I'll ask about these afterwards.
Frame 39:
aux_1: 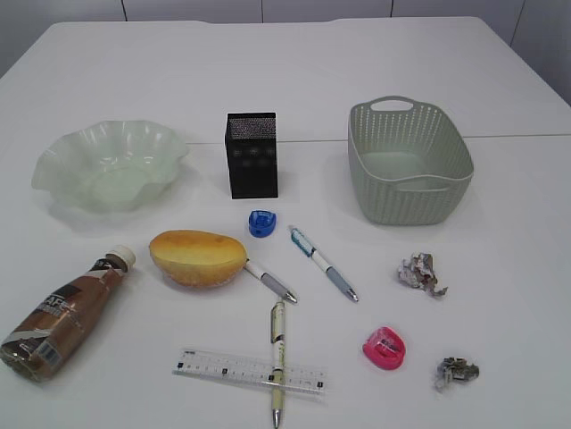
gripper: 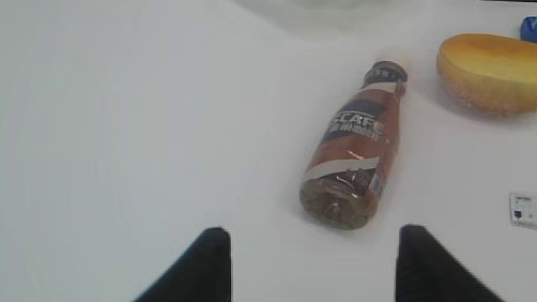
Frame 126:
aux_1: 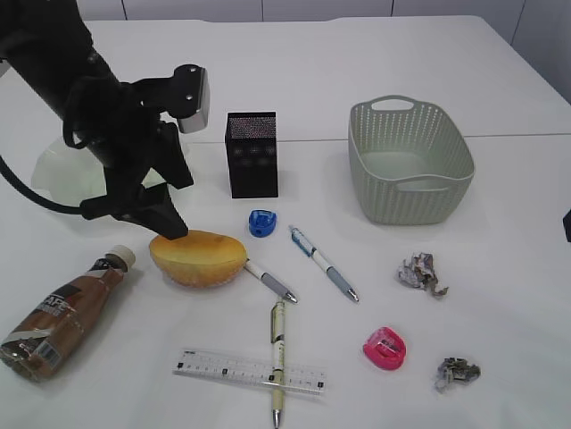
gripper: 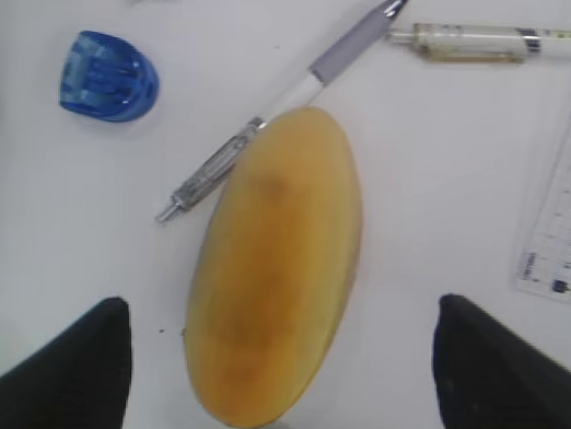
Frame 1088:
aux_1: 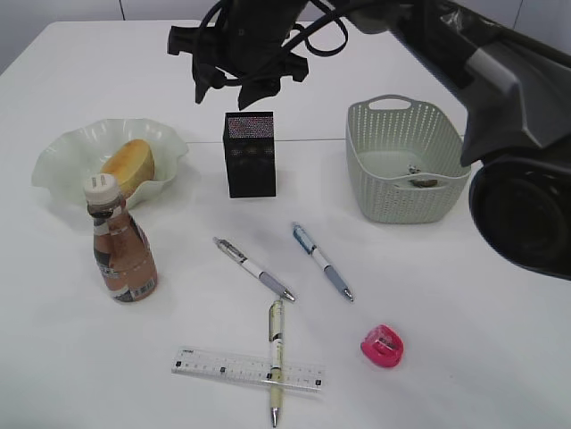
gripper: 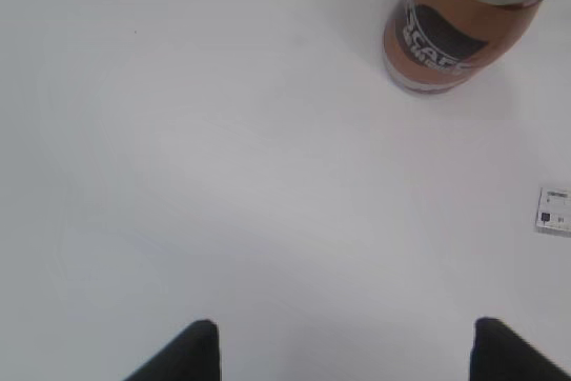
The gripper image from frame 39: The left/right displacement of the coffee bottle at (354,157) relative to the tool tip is 3.1 cm right.
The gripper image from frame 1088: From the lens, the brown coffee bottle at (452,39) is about 22.9 cm away.
